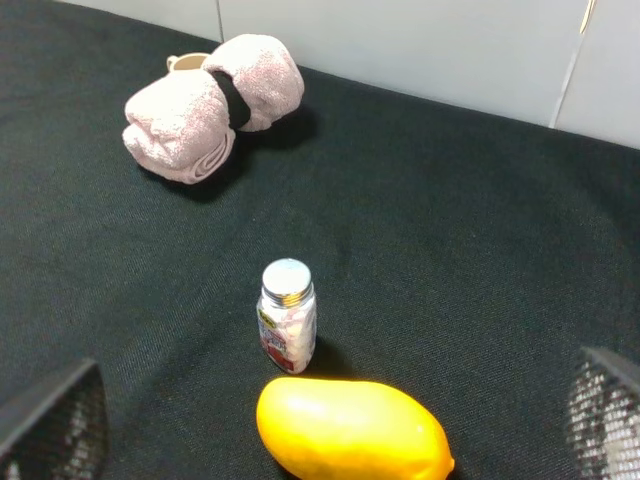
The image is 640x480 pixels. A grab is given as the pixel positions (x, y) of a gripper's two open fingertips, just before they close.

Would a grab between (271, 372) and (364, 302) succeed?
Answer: No

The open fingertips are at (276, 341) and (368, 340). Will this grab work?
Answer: No

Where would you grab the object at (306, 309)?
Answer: [[241, 310], [331, 306]]

